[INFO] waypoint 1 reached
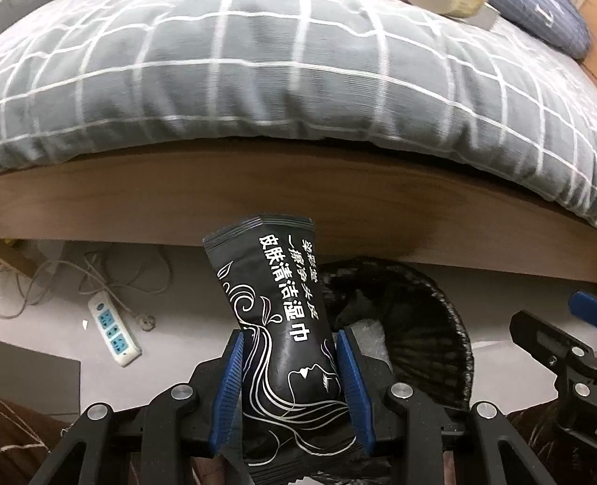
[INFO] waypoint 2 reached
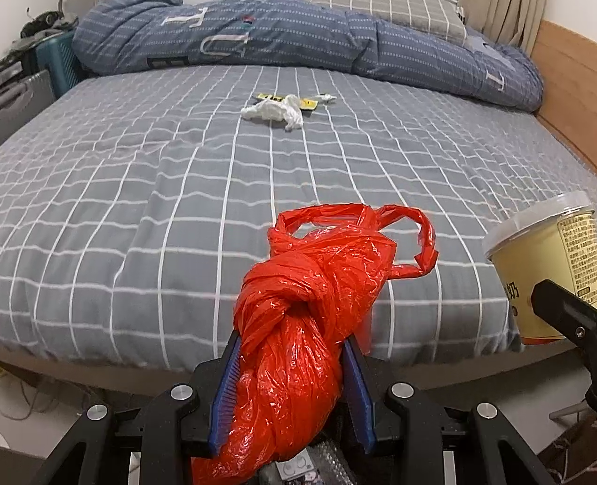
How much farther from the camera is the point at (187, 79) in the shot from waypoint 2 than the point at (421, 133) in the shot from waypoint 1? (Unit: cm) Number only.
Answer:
50.4
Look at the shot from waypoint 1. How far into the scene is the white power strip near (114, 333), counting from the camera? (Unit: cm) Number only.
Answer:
48.6
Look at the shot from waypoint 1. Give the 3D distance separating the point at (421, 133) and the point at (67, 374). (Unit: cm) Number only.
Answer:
75.0
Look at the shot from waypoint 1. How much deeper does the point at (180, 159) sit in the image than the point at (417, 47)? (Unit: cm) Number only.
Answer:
6.8
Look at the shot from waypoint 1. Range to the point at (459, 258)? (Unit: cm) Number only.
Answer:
35.3
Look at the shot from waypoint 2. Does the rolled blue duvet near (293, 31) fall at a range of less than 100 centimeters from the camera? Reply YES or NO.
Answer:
YES
